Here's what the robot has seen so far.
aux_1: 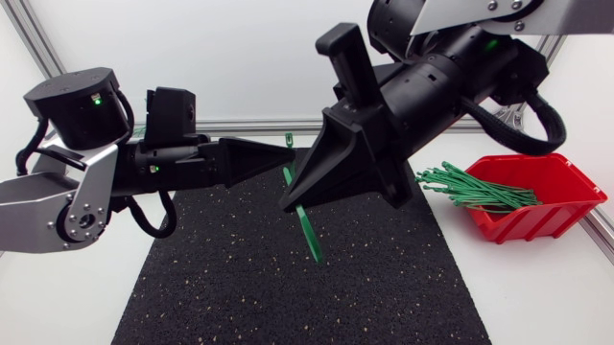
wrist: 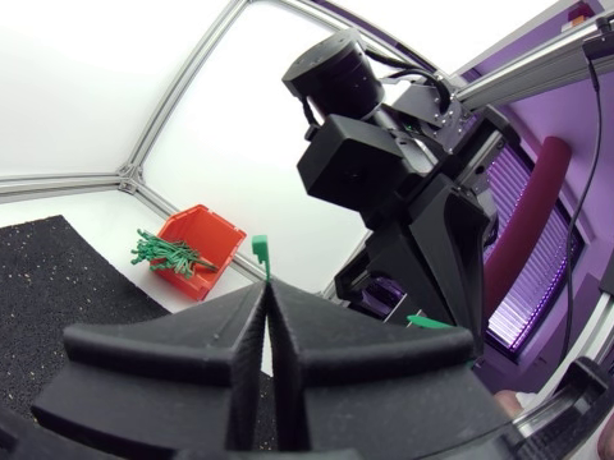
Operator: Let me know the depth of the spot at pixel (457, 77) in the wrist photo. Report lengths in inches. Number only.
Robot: 25
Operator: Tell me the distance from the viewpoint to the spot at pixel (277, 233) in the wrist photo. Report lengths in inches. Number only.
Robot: 32
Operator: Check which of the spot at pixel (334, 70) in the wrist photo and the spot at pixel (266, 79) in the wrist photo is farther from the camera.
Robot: spot at pixel (266, 79) in the wrist photo
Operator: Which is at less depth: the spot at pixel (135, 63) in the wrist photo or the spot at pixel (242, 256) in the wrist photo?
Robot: spot at pixel (135, 63) in the wrist photo
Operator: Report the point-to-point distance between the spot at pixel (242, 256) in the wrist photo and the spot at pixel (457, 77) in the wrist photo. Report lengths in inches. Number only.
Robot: 31
